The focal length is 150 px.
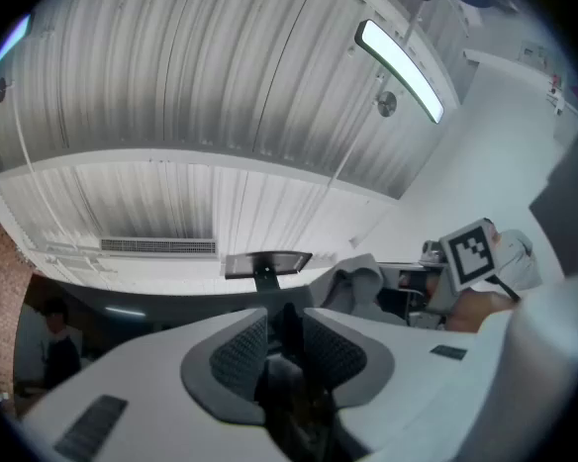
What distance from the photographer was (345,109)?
1246 millimetres

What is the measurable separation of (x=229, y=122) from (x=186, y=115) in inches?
15.95

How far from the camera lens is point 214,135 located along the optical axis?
1.204 meters

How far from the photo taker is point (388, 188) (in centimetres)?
214.6

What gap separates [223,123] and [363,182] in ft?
6.169

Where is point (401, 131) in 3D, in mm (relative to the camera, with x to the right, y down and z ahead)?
(1454, -1287, 1462)

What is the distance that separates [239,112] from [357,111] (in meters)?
1.211

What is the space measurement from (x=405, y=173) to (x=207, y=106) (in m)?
2.799

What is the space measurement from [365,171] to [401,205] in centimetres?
105.5

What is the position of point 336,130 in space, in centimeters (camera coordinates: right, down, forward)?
(51.8, -109.8, 141.5)

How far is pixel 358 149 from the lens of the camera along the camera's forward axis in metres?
1.578

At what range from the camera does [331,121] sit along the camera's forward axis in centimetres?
133.3

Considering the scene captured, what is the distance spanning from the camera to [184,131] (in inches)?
42.08

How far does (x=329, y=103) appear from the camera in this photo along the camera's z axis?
3.880ft

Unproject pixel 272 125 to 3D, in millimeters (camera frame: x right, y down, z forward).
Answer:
(-152, -1052, 1293)

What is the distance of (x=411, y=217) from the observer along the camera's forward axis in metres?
2.065

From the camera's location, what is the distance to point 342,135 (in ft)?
4.808

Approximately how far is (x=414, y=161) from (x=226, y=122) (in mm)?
2667
